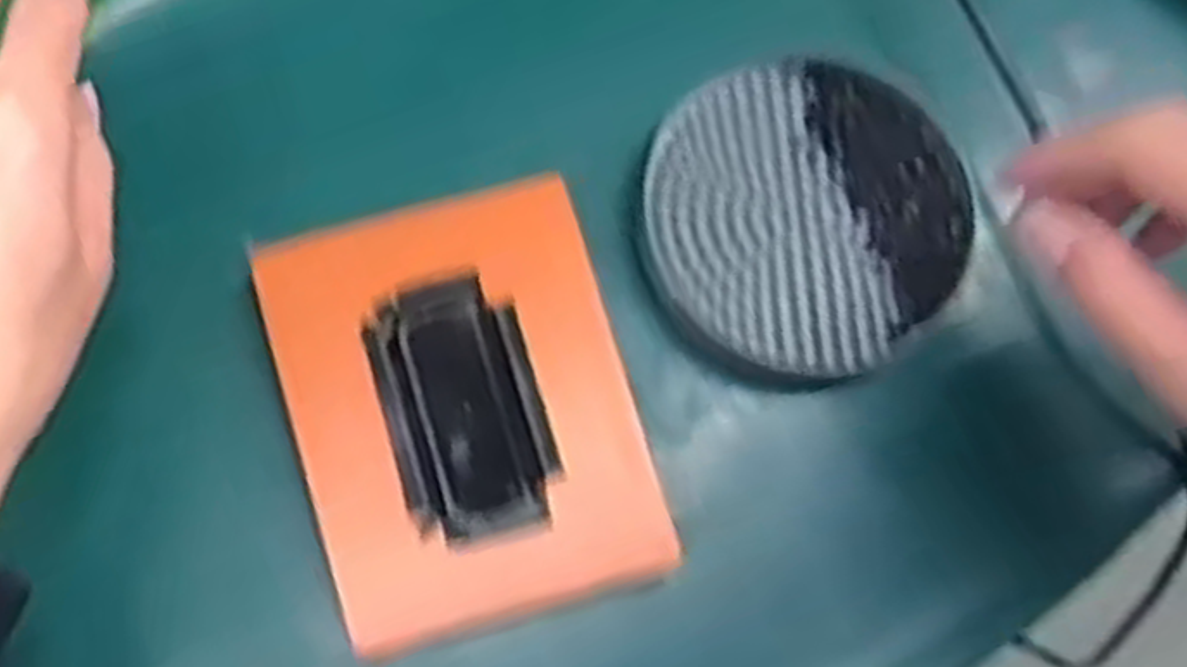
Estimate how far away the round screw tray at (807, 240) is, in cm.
47.9
